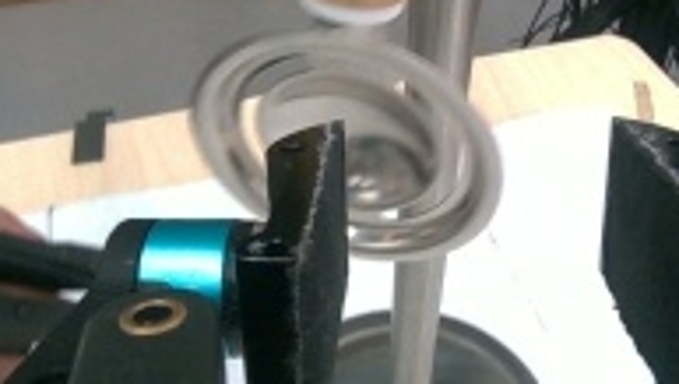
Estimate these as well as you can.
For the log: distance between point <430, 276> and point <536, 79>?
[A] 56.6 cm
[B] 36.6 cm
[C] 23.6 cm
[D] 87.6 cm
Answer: B
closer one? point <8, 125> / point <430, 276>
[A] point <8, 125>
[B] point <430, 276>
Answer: B
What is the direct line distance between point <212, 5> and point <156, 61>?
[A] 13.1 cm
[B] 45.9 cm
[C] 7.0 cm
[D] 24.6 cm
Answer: D
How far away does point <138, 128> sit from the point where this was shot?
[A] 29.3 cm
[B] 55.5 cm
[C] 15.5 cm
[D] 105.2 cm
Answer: B
